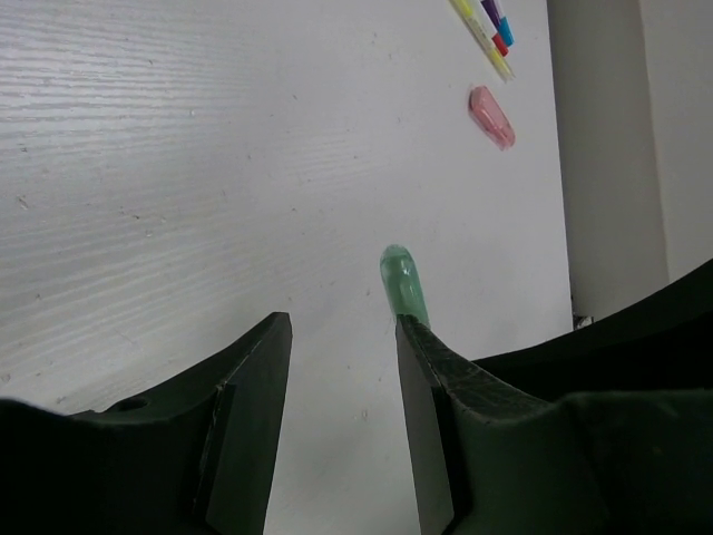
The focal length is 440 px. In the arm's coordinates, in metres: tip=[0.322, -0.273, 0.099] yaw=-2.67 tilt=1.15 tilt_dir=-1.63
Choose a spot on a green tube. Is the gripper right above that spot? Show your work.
Green tube: pixel (399, 273)
Going straight down, the gripper lands at: (207, 310)
Offset right in the picture ≈ 0.018 m
Offset up in the picture ≈ 0.016 m
Picture right, in the arm's axes = (cos(yaw), sin(yaw)) = (cos(-2.67), sin(-2.67)) = (-0.891, -0.454)
Picture up, in the arm's axes = (-sin(yaw), cos(yaw)) = (0.454, -0.891)
Move = offset right * picture right + offset up * picture up = 0.018 * (-0.891, -0.454) + 0.016 * (0.454, -0.891) = (-0.009, -0.022) m
New position = tip + move = (0.322, -0.273) + (-0.009, -0.022) = (0.313, -0.295) m
Length of the move = sqrt((-0.009)^2 + (-0.022)^2) = 0.024 m
Lined up (within 0.02 m)? 0.024 >= 0.02, so no
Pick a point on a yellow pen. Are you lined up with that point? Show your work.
Yellow pen: pixel (496, 60)
Going straight down, the gripper lands at: (207, 310)
Offset right in the picture ≈ 0.304 m
Offset up in the picture ≈ 0.232 m
Picture right, in the arm's axes = (cos(yaw), sin(yaw)) = (cos(-2.67), sin(-2.67)) = (-0.891, -0.454)
Picture up, in the arm's axes = (-sin(yaw), cos(yaw)) = (0.454, -0.891)
Move = offset right * picture right + offset up * picture up = 0.304 * (-0.891, -0.454) + 0.232 * (0.454, -0.891) = (-0.166, -0.345) m
New position = tip + move = (0.322, -0.273) + (-0.166, -0.345) = (0.156, -0.618) m
Length of the move = sqrt((-0.166)^2 + (-0.345)^2) = 0.383 m
Lined up (within 0.02 m)? 0.383 >= 0.02, so no
